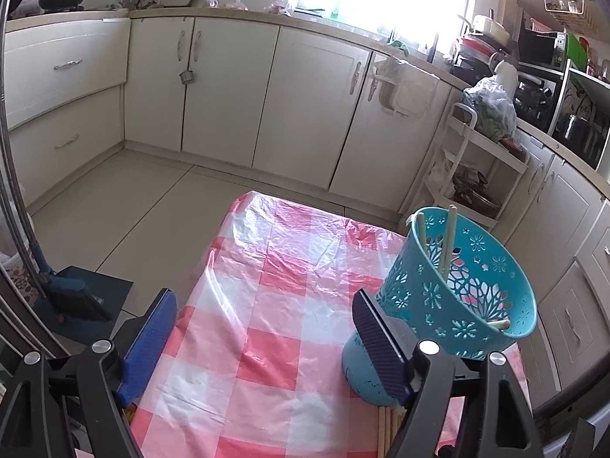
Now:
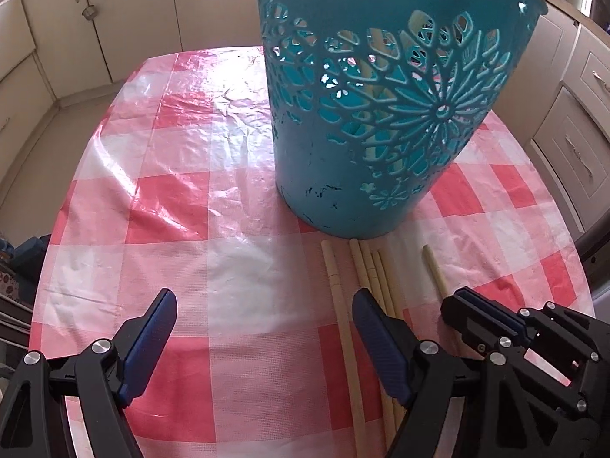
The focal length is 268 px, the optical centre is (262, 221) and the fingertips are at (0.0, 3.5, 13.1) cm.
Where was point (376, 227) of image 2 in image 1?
[396, 404]
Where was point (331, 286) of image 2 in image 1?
[361, 432]
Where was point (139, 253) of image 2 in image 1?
[246, 387]
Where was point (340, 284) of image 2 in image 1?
[367, 431]
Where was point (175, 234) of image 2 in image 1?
[273, 381]
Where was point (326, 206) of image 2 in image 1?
[374, 391]
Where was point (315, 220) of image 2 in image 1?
[361, 392]
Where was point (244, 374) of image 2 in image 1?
out of view
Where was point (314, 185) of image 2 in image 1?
[372, 380]
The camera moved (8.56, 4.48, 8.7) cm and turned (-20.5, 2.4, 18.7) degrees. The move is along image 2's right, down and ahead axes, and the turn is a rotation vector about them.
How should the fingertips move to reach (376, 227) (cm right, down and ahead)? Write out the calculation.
Match in image 1: (396, 404)
Lens distortion: too large to triangulate
Estimated depth ≈ 14.5 cm
Right of the camera ≈ 6.6 cm
Down from the camera ≈ 0.4 cm
From the fingertips = (right, down, depth) - fingertips = (6.6, 0.4, 14.5) - (0.0, 3.5, 13.1) = (6.6, -3.1, 1.4) cm
Between the fingers? no
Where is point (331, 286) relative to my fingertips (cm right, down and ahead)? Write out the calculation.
Match in image 1: (361, 432)
Lens distortion: too large to triangulate
Estimated depth ≈ 14.0 cm
Right of the camera = (x - centre x) × depth / focal length = (331 - 262) × 14.0 / 268 = 3.6 cm
Down from the camera = (y - centre y) × depth / focal length = (286 - 221) × 14.0 / 268 = 3.4 cm
From the fingertips = (right, down, depth) - fingertips = (3.6, 3.4, 14.0) - (0.0, 3.5, 13.1) = (3.6, -0.1, 0.9) cm
Between the fingers? maybe
